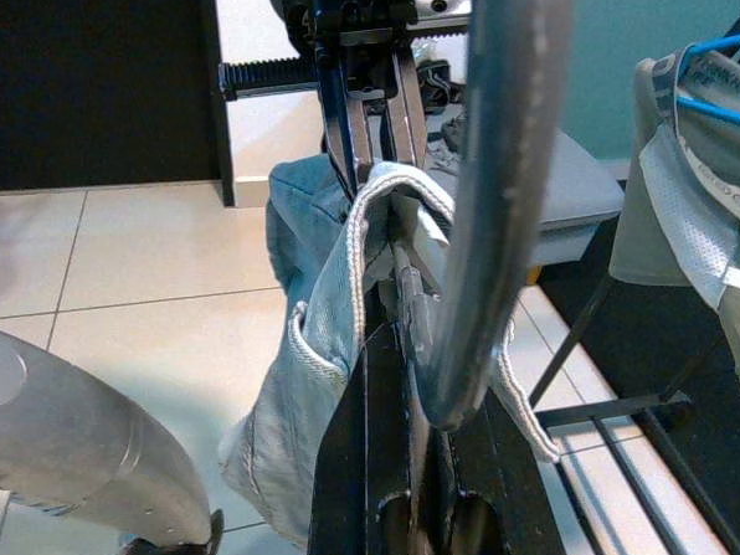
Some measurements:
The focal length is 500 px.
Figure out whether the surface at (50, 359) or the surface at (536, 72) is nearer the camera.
surface at (536, 72)
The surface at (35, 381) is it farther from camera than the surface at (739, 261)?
No.
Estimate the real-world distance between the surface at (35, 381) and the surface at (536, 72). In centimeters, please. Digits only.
39.5
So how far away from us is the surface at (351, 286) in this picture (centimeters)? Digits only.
9.7
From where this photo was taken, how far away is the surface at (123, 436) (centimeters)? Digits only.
39.4
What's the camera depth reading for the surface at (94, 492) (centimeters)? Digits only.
38.6
